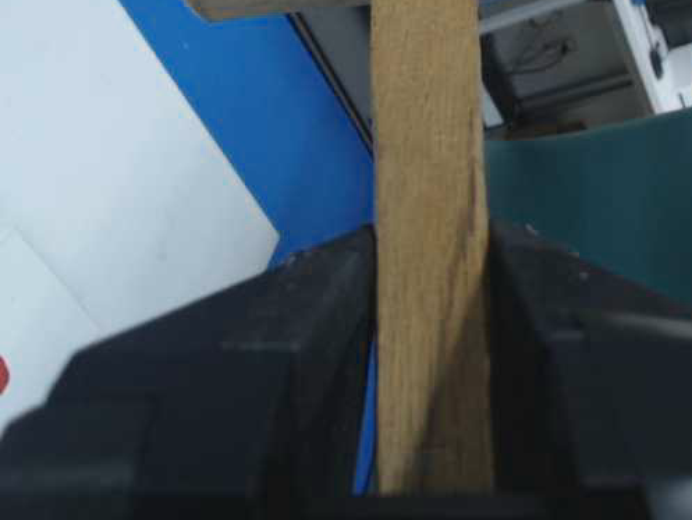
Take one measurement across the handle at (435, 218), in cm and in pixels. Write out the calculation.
Real size: about 1.7 cm
Endpoints: (378, 220), (488, 218)
Size in the image = sqrt((488 - 378)^2 + (220 - 218)^2) = 110 px
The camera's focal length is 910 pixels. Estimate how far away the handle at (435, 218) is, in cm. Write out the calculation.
Depth = focal length * real size / size in the image = 910 * 1.7 / 110 = 14.1 cm
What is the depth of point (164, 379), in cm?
7.3
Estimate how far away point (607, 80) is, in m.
2.203
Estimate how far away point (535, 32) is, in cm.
222.4
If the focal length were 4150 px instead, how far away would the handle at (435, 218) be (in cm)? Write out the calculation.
Depth = focal length * real size / size in the image = 4150 * 1.7 / 110 = 64.1 cm
